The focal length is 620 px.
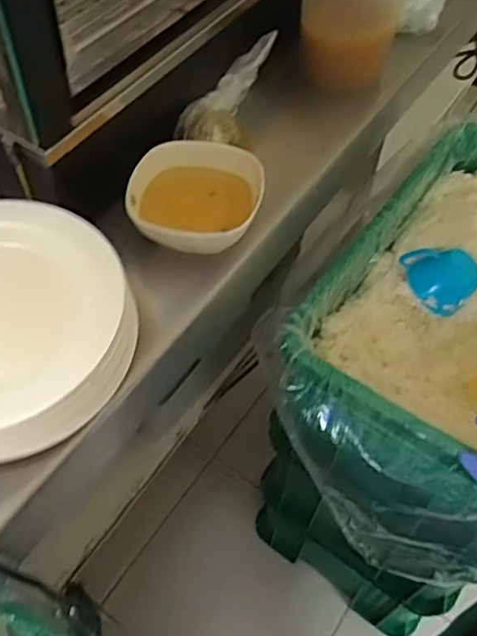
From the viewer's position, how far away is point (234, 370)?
3.501 ft

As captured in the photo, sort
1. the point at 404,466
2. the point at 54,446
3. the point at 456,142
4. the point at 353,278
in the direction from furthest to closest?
the point at 456,142
the point at 353,278
the point at 404,466
the point at 54,446

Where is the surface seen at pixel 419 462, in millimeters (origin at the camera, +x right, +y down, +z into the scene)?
(188, 151, 687)

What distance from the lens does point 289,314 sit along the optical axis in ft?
2.511

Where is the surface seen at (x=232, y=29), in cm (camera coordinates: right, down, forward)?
(-0.7, -34.1, 72.8)

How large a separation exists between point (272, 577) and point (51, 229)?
3.656 ft

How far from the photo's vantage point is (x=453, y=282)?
85.4cm

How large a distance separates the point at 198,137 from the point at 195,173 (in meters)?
0.044

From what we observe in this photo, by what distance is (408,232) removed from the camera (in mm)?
891

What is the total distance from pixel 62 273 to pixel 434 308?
507mm

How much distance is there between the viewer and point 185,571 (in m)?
1.393

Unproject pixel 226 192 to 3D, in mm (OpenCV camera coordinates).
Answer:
(-14, -137, 675)

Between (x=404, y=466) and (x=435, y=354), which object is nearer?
(x=404, y=466)

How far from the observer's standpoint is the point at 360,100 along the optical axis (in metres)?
0.839

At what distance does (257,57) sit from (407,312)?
385 millimetres

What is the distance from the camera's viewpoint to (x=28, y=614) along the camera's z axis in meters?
0.573

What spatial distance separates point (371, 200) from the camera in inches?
45.12

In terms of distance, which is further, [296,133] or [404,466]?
[296,133]

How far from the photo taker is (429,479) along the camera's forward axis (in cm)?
68.1

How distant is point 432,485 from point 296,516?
1.566ft

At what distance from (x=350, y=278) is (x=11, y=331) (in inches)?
18.27

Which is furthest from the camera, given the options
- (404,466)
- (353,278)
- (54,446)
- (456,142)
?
(456,142)

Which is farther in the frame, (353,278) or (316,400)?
(353,278)
